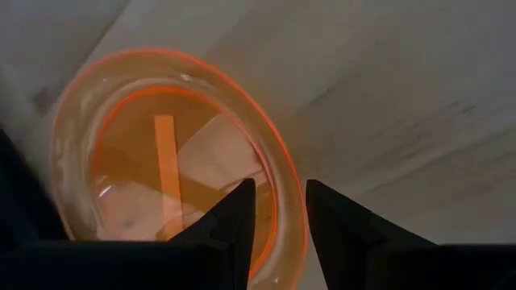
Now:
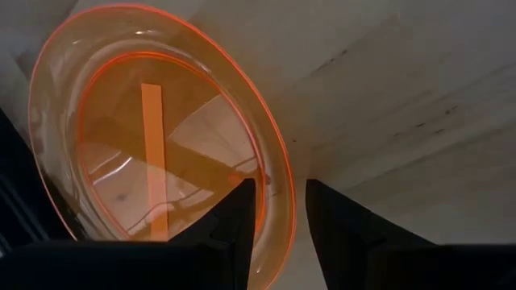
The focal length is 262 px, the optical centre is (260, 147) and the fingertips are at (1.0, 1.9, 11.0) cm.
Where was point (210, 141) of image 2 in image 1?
[222, 166]
